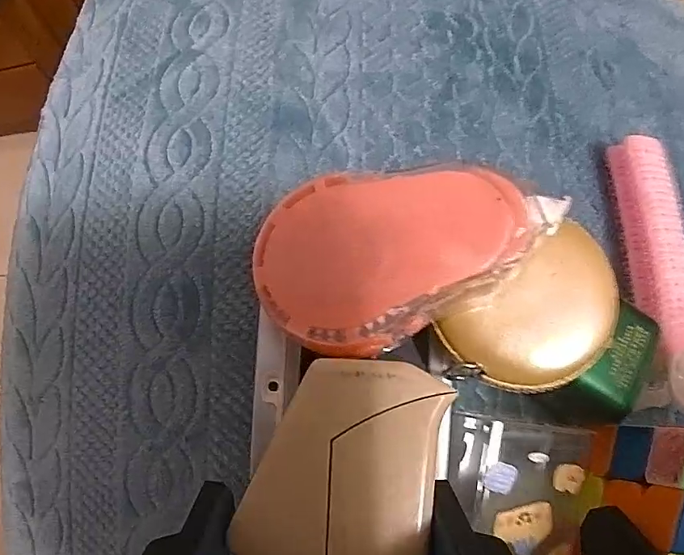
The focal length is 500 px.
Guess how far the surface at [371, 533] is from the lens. It's roughly 9.1 cm from the lens.
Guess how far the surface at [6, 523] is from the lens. It's roughly 13.6 cm from the lens.
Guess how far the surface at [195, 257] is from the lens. It's roughly 15.8 cm from the lens.
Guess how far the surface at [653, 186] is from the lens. It's roughly 15.7 cm from the lens.
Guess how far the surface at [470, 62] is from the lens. It's roughly 18.2 cm from the lens.
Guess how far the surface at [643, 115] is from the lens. It's roughly 18.9 cm from the lens.
